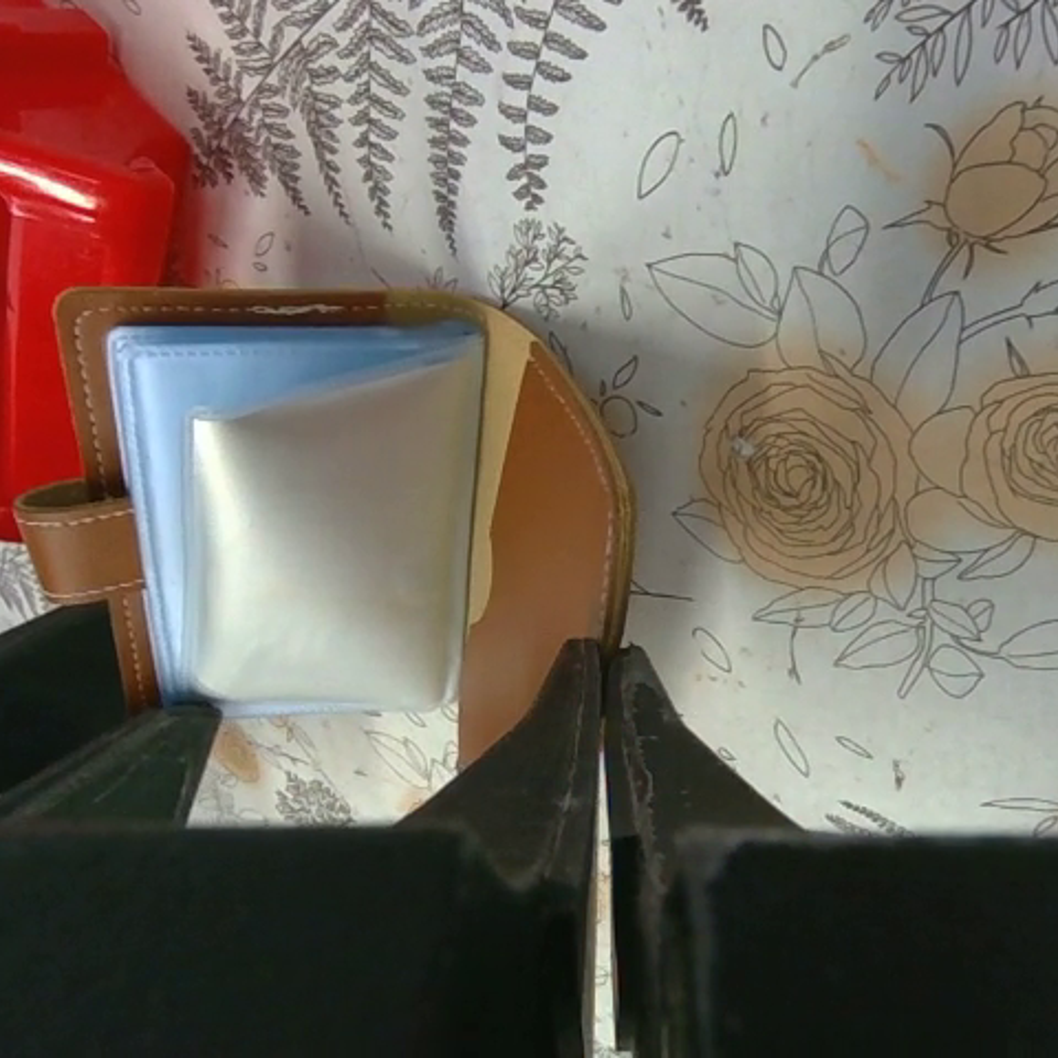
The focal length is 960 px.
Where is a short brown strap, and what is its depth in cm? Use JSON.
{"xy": [76, 527], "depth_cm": 17.9}
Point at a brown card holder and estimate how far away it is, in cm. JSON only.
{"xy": [560, 534], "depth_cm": 16.4}
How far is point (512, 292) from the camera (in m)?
0.184
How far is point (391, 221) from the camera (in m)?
0.195
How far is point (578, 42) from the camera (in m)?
0.156
